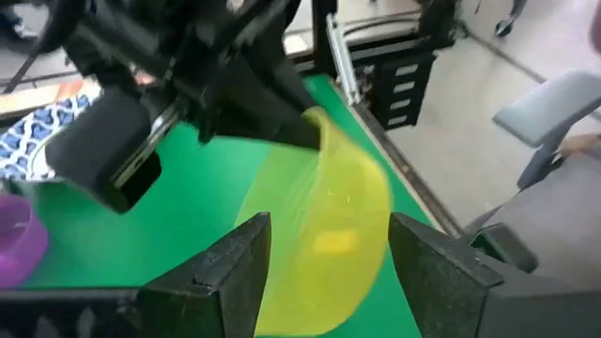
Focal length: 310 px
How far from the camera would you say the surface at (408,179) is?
39.2 cm
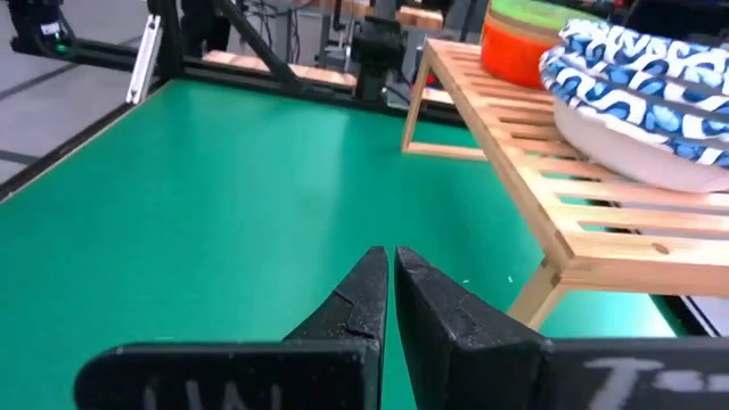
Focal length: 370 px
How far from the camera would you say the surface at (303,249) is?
38.7 cm
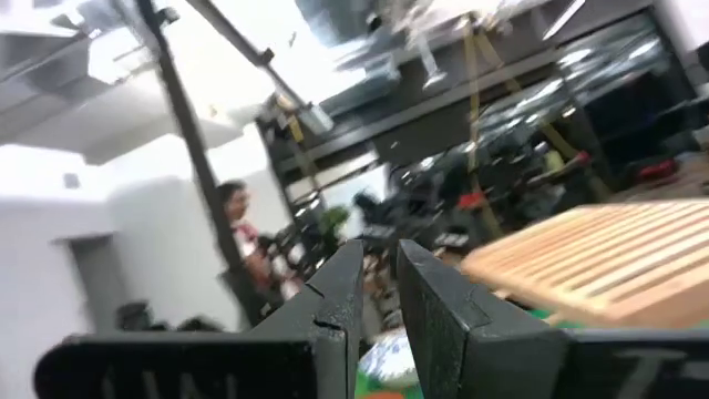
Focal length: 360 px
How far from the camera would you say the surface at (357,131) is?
443.7 cm
